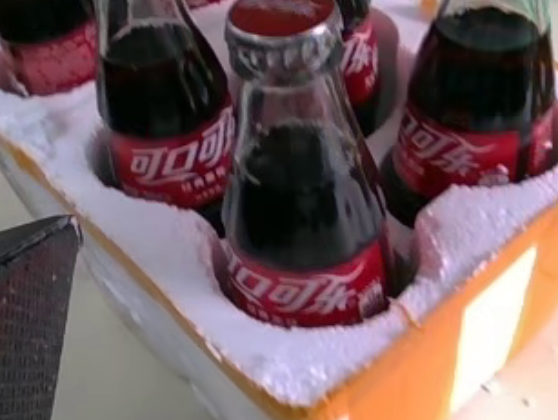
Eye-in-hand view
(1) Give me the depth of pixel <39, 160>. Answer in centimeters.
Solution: 26.1
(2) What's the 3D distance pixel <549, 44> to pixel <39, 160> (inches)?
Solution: 7.0
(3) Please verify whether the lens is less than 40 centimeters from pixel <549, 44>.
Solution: yes
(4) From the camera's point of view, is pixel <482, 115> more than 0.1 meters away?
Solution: yes
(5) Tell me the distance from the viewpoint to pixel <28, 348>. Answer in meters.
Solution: 0.080
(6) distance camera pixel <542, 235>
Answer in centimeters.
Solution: 23.1
